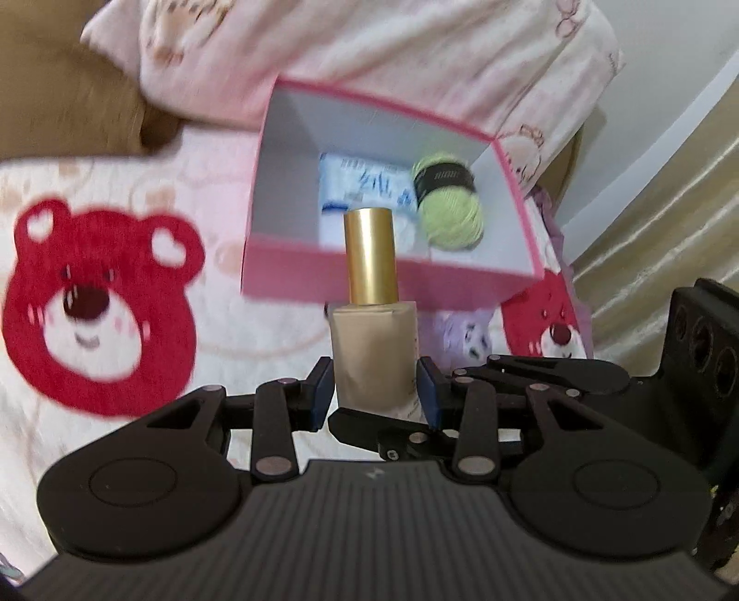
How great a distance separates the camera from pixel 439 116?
0.36 m

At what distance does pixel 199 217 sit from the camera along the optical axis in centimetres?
31.5

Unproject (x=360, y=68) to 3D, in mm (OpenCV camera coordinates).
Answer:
(-13, -242, 329)

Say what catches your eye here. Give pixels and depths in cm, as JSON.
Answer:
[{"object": "pink box", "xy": [446, 285], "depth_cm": 30.7}, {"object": "bottle", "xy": [374, 356], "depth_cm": 14.9}, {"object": "bear blanket", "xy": [102, 324], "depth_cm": 23.3}]

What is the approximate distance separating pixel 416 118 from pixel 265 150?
181 mm

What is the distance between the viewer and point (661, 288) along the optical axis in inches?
21.93

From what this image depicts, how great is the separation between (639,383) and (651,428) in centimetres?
3.5

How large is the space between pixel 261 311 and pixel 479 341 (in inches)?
8.55

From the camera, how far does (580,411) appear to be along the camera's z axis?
0.242 feet

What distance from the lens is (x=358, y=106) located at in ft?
1.11

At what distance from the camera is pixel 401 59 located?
331mm

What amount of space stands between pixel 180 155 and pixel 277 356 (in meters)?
0.25

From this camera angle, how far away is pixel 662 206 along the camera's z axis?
0.51 metres

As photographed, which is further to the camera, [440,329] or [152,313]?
[440,329]

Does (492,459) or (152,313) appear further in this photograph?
(152,313)

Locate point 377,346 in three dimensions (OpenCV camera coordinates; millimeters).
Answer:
(2, 26, 149)

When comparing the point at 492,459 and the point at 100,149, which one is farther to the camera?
the point at 100,149

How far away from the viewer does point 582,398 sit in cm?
13.8
